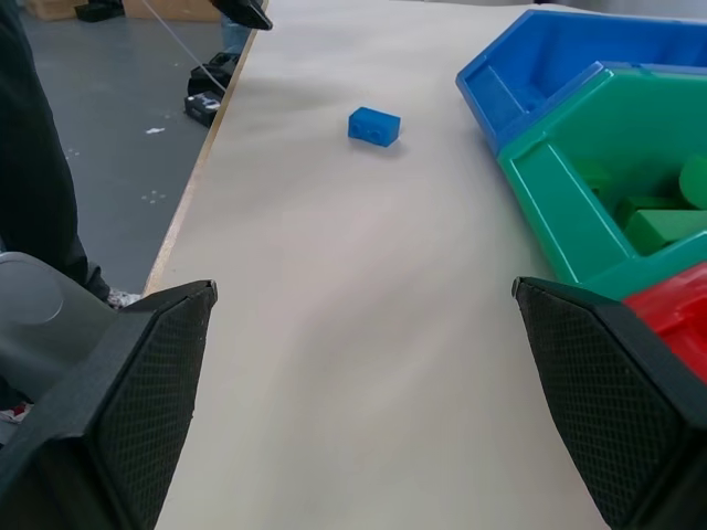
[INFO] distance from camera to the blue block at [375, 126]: 0.290m
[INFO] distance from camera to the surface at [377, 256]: 0.211m
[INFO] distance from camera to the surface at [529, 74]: 0.315m
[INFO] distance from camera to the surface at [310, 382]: 0.158m
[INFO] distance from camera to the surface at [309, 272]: 0.201m
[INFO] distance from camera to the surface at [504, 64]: 0.310m
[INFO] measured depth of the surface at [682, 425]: 0.056m
